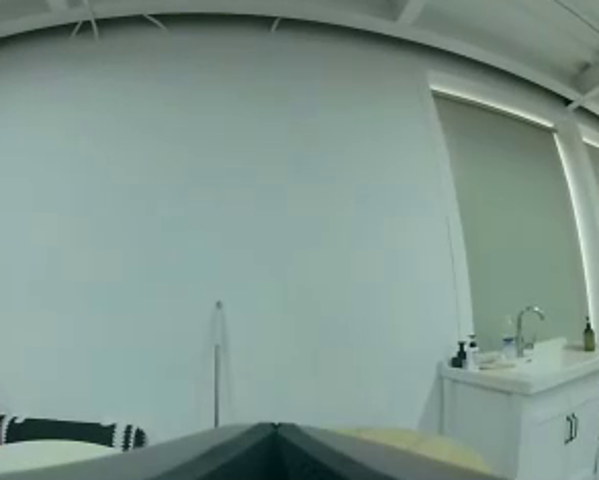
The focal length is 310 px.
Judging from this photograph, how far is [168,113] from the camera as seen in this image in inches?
54.15

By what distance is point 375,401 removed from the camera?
1.194 meters

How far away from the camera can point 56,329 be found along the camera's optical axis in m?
1.025

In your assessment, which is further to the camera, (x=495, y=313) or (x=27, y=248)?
(x=495, y=313)

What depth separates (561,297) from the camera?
1774 millimetres

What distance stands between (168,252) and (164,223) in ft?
0.413

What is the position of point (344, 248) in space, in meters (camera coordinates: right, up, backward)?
(0.198, -0.034, -1.355)

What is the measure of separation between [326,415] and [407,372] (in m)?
0.414

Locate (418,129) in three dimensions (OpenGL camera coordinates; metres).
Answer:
(0.652, 0.617, -1.641)

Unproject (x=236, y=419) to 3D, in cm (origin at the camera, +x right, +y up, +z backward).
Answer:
(-24.6, -70.2, -107.1)

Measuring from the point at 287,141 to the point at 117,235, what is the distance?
0.866m

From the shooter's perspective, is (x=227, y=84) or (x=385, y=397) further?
(x=227, y=84)

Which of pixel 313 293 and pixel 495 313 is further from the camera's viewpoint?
pixel 495 313

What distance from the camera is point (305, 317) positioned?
123.8 cm

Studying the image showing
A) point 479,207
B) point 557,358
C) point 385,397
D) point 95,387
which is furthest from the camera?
point 479,207

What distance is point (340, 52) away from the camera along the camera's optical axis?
66.73 inches

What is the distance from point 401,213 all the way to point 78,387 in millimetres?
1623

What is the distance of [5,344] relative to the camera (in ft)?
3.128

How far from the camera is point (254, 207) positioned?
1.325 meters

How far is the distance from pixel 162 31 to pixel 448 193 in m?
1.802

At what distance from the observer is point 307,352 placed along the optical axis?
120.0 cm

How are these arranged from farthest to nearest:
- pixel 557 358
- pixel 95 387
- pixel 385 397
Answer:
1. pixel 557 358
2. pixel 385 397
3. pixel 95 387

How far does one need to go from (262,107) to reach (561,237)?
2228mm
